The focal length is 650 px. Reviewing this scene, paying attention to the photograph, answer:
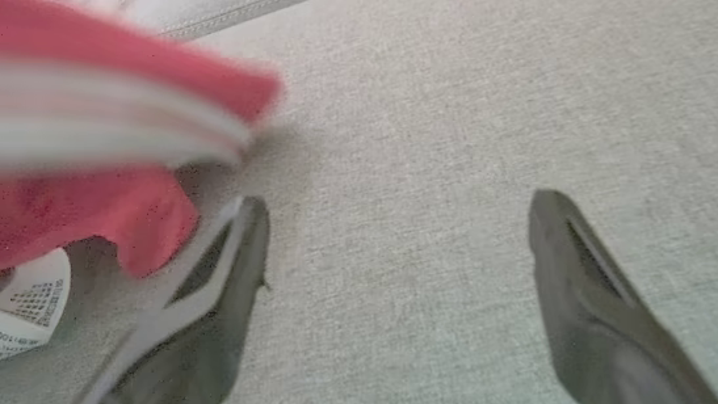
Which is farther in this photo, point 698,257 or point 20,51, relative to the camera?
point 20,51

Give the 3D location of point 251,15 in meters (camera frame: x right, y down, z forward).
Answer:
(-0.101, -0.176, 0.603)

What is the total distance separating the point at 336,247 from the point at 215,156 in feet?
0.242

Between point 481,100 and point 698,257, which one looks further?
point 481,100

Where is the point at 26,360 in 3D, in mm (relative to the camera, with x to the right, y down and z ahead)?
(-113, 54, 228)

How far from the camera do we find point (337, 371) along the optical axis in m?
0.186

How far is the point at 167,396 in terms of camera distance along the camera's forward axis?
7.5cm

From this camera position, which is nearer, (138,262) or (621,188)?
(621,188)

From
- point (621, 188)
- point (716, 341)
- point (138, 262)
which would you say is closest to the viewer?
point (716, 341)

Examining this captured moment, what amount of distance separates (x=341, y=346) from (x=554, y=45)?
15.7 centimetres

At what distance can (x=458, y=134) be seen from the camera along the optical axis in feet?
0.790

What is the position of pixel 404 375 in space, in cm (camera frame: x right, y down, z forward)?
(1.3, 4.7, 17.7)

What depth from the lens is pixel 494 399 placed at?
16.5 centimetres

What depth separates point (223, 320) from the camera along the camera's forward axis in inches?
3.37

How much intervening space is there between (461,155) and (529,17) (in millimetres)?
99

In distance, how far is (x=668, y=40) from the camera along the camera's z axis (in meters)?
0.244

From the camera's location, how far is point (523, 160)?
0.719ft

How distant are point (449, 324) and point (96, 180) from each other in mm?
135

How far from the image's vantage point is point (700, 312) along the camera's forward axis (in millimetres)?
162

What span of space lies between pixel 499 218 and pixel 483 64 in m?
0.092

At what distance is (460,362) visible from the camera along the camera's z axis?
0.175 meters

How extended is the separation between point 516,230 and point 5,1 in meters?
0.180

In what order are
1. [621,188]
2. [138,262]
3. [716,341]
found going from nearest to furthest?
1. [716,341]
2. [621,188]
3. [138,262]
